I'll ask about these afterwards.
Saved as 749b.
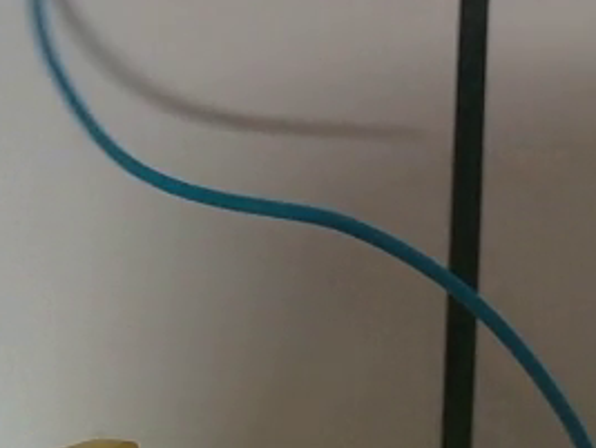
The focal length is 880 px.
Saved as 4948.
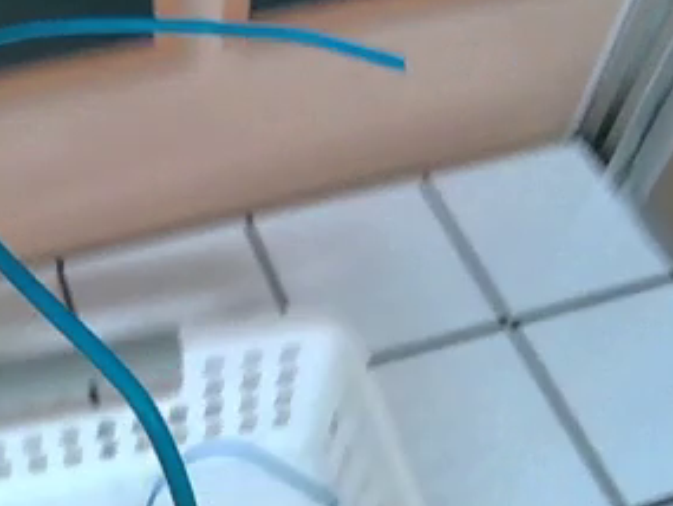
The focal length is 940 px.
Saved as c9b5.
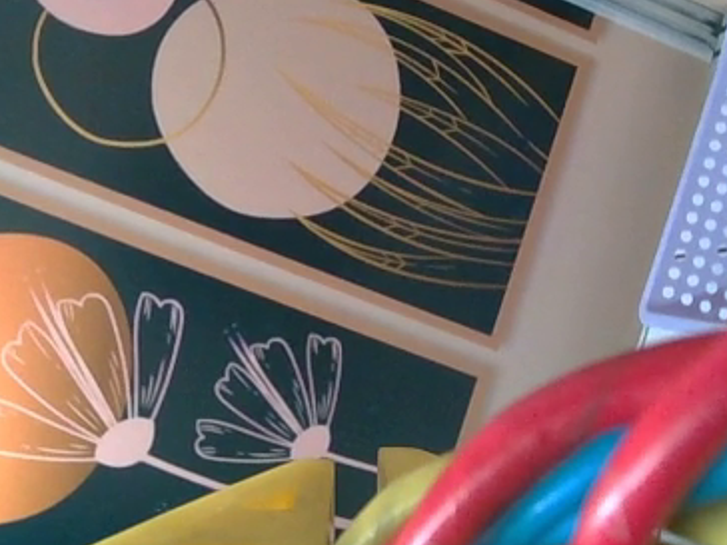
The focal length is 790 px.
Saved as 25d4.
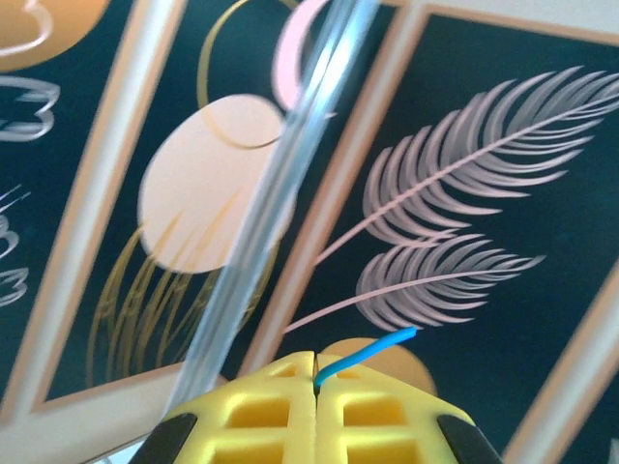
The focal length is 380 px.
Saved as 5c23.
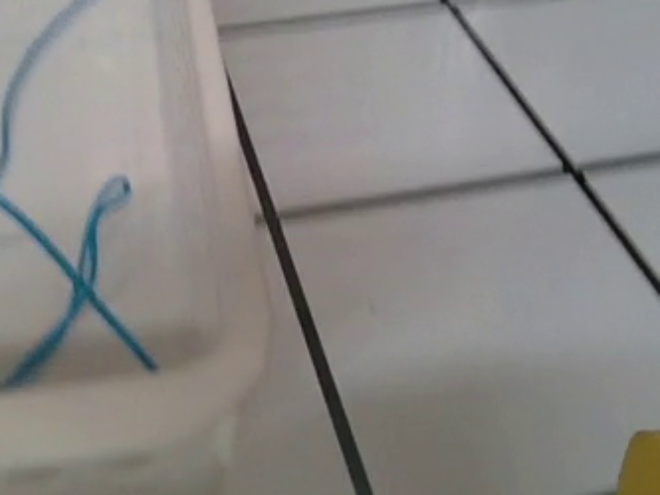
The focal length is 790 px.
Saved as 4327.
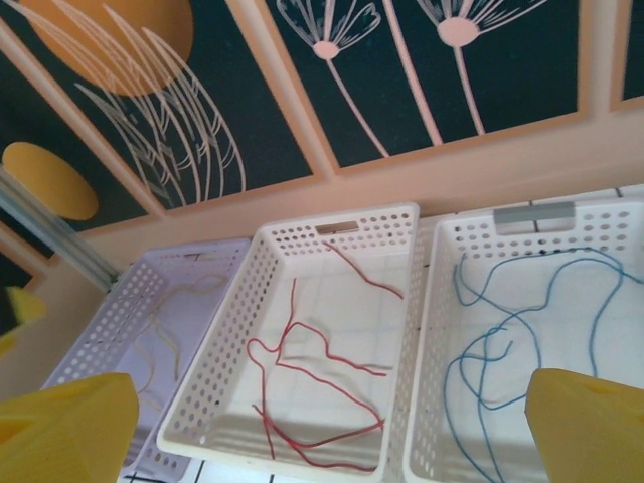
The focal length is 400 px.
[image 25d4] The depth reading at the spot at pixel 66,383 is 0.439 metres.
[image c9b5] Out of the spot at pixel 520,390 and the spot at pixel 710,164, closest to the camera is the spot at pixel 710,164.
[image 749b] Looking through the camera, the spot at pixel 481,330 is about 0.110 metres away.
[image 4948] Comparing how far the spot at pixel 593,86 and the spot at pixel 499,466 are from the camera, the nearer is the spot at pixel 499,466.
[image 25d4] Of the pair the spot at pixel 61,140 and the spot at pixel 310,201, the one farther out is the spot at pixel 310,201.
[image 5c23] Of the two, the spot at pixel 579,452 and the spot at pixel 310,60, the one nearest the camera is the spot at pixel 579,452.
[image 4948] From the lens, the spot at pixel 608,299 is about 0.483 metres away.
